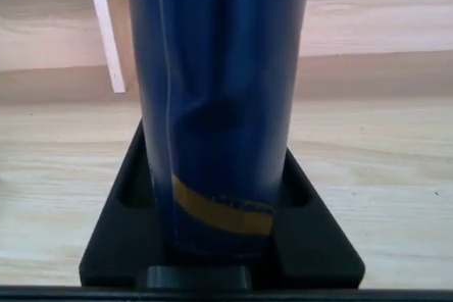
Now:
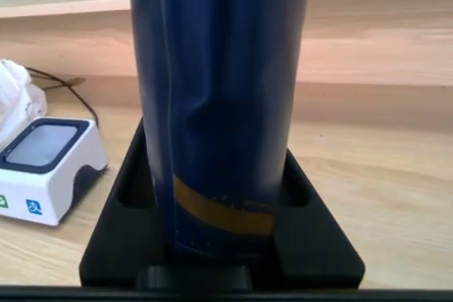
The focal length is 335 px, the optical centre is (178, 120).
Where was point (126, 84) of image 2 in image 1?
[21, 79]
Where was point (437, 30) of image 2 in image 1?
[328, 3]
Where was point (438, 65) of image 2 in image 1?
[332, 38]
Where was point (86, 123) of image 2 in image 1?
out of view
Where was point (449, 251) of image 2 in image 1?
[350, 221]
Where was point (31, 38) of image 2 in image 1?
out of view
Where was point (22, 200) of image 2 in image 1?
out of view
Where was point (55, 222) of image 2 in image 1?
out of view
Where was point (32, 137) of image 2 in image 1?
out of view
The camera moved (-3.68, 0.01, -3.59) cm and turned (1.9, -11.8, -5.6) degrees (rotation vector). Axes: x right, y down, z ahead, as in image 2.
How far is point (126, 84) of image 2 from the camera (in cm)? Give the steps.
In image 1: (21, 79)
Lens distortion: small
Corrected for the turn = (21, 79) rotated by (-1.9, 11.8, 5.6) degrees = (103, 82)
Disparity in x = 103 - 126 = -23 px
Pixels from centre = 103 - 178 = -75 px
Depth = (focal length * move right - pixels from centre * move ahead) / disparity = (335 * (-3.68) - (-75) * (-3.59)) / (-23) = (-1232.8 - 269.25) / (-23) = -1502.05 / (-23) = 65.3 cm
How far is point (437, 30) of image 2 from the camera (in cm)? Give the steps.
In image 1: (328, 3)
Lens distortion: small
Corrected for the turn = (328, 3) rotated by (-1.9, 11.8, 5.6) degrees = (430, 22)
Disparity in y = 22 - 30 = -8 px, too small to triangulate
Depth by eye ~ 44.0 cm
